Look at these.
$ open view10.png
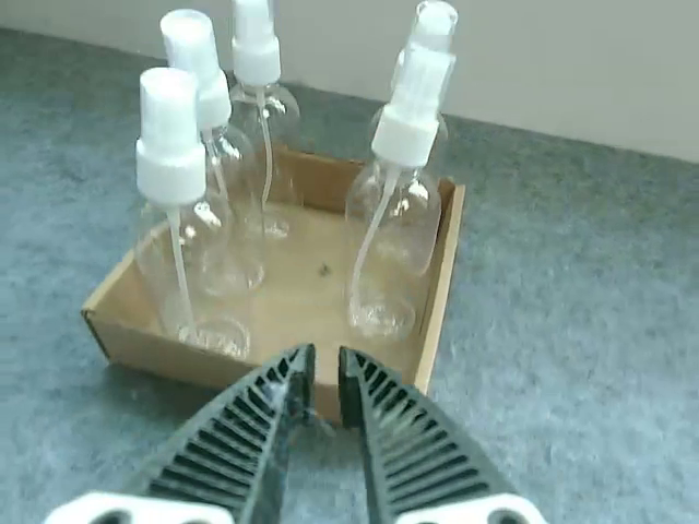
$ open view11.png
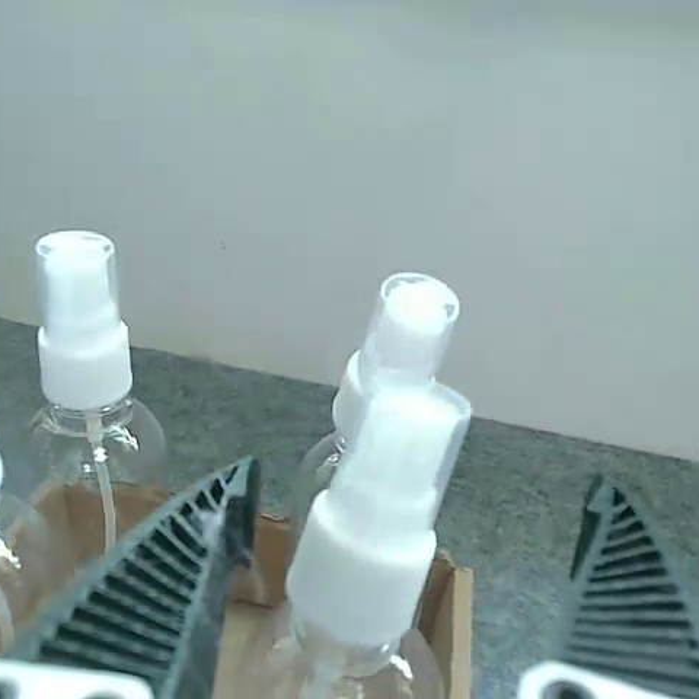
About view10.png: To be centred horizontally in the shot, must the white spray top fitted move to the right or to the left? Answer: right
